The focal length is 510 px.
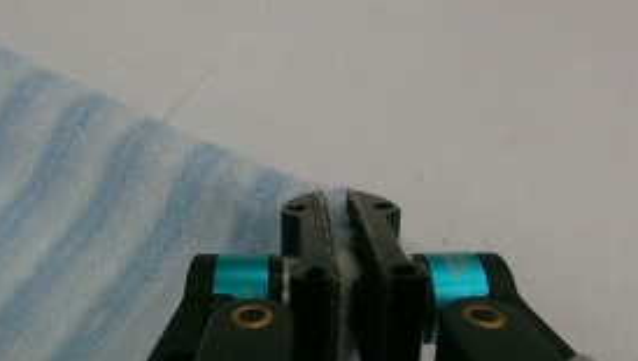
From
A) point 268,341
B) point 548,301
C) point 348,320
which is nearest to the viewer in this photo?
point 268,341

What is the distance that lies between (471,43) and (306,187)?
75mm

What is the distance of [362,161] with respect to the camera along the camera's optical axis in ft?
0.459

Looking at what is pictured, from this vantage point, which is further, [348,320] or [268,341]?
[348,320]

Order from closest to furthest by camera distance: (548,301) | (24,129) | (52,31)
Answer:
(548,301) → (24,129) → (52,31)

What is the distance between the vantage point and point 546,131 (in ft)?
0.482

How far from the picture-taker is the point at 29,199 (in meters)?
0.131

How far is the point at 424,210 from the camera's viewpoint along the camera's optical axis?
13.2 centimetres

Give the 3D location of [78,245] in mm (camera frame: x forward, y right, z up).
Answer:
(124, -62, -17)

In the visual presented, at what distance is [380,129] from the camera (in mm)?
146

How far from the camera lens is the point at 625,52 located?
0.536 feet

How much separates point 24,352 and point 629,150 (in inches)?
6.44

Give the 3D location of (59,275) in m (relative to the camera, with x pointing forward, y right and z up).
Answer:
(0.120, -0.065, -0.024)

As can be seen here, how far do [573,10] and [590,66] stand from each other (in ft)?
0.079

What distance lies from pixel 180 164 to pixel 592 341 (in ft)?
0.362

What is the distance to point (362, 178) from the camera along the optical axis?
0.137m

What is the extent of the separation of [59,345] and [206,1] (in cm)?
11.9

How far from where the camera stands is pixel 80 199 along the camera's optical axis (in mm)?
132

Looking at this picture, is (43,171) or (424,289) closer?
(424,289)

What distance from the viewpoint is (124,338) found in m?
0.112

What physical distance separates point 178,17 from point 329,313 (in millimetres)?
128

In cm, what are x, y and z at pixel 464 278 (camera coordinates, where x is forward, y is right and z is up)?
(8.1, 2.3, -1.6)

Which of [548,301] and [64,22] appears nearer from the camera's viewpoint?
[548,301]
